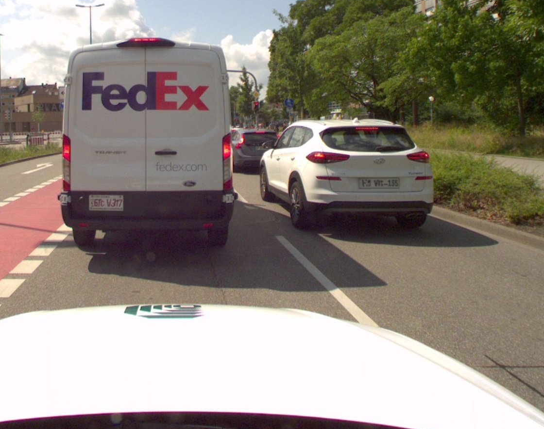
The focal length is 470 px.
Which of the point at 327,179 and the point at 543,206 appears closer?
the point at 327,179

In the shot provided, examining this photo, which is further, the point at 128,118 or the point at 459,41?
the point at 459,41

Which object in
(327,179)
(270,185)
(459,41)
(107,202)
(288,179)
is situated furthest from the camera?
(459,41)

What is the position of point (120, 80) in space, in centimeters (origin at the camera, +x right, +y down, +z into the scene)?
(-169, -146, 491)

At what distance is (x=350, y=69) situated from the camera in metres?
32.7

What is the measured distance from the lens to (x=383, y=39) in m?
29.5

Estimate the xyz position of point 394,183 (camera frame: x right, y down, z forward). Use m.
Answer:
(1.55, -0.46, 6.99)

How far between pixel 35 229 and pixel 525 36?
7.34 meters

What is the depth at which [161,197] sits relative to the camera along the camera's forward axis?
512 centimetres

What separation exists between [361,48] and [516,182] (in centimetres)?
2531

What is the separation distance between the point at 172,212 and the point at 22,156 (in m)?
18.2

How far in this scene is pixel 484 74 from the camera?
18990mm

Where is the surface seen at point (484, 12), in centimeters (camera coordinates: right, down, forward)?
(713, -702, 1767)

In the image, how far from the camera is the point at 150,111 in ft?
16.4

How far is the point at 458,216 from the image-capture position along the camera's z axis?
8509 mm

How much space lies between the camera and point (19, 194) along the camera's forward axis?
9931mm

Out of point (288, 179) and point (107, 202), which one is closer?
point (107, 202)

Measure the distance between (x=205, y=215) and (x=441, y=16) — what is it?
1642 centimetres

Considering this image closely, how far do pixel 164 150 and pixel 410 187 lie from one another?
355cm

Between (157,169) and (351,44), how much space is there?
27888mm

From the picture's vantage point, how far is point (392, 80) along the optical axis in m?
28.8

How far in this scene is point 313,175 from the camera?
6.88m

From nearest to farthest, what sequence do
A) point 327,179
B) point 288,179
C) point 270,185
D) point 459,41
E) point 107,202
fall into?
point 107,202, point 327,179, point 288,179, point 270,185, point 459,41
